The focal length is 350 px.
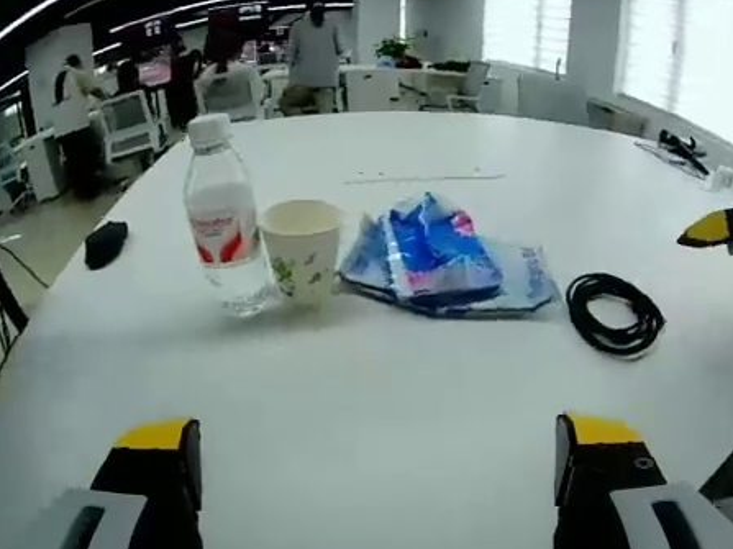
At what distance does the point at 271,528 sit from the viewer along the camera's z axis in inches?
6.37

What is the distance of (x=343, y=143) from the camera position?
2.405 ft

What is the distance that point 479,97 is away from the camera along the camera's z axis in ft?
9.099

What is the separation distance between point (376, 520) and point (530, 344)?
19.5 cm

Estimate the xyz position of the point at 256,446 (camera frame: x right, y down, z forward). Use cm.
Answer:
(-7.5, 11.7, 20.8)

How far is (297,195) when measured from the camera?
0.513m

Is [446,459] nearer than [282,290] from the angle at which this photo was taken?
Yes

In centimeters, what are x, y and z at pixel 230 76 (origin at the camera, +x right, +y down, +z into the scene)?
(-93.5, -133.6, 194.9)

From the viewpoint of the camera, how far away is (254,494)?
0.590 feet

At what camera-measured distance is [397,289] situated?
316 mm

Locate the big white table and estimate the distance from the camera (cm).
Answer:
[382,418], 22.8 cm

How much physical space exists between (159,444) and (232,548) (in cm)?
13.3

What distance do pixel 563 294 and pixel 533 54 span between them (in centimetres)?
396.0

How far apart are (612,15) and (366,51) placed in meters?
4.165

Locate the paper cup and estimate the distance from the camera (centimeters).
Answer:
(302, 251), 27.4 centimeters

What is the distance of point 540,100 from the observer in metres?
1.494

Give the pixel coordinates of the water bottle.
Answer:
(223, 218)

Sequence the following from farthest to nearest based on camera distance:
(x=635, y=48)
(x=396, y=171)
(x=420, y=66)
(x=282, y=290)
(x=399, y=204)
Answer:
(x=420, y=66) > (x=635, y=48) > (x=396, y=171) > (x=399, y=204) > (x=282, y=290)

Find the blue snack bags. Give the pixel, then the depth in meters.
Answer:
[441, 261], 0.319 meters

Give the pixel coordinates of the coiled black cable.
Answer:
[615, 313]

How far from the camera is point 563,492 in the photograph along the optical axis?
69mm
